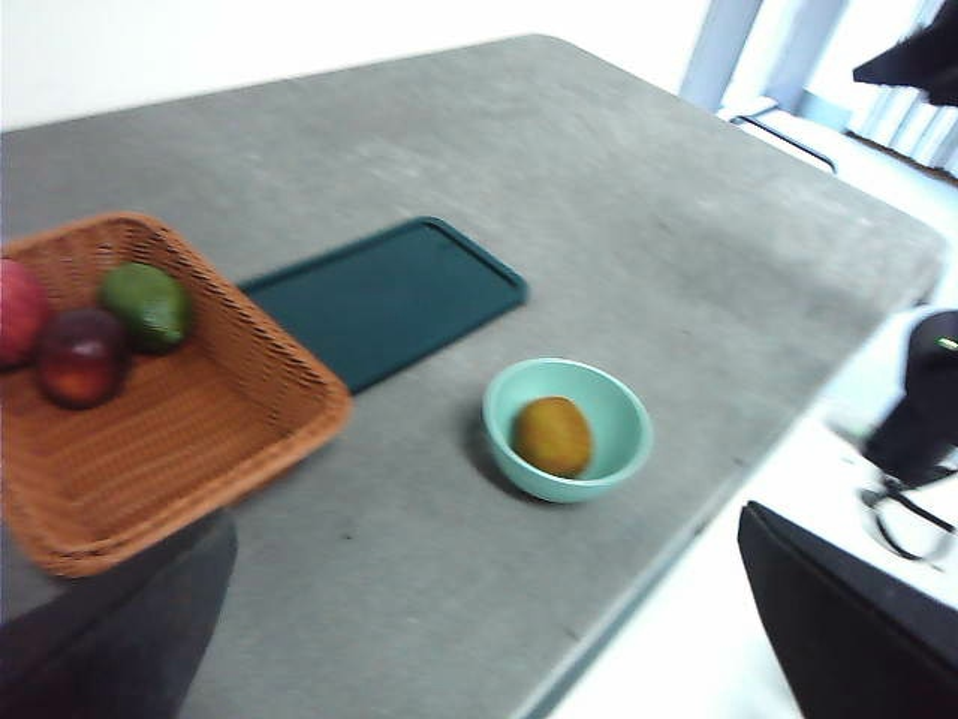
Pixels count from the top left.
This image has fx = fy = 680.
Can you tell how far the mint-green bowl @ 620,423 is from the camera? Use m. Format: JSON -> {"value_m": 0.518}
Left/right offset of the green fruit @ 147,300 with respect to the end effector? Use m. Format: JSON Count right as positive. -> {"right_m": -0.248}
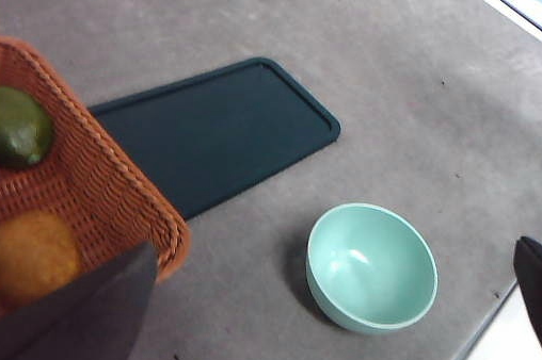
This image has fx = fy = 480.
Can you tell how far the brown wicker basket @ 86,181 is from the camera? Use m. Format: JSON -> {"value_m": 0.410}
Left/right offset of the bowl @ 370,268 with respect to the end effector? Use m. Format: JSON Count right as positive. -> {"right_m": 0.031}
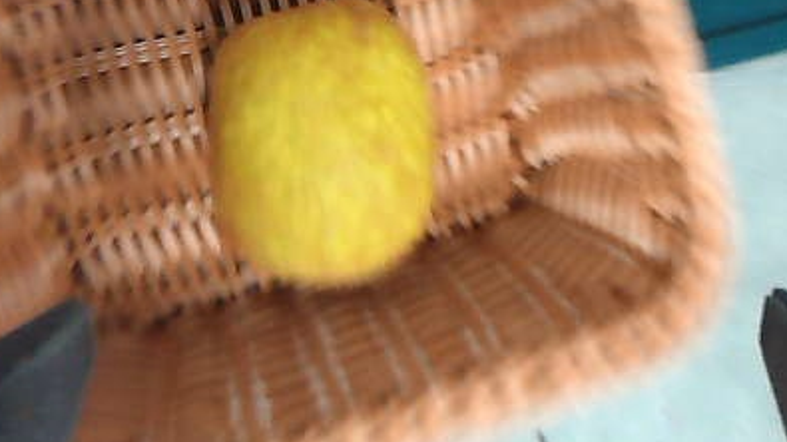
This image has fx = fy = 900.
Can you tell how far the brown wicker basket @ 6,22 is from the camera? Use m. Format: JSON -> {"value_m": 0.242}
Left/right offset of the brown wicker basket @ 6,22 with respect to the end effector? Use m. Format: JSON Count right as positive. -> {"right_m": -0.114}
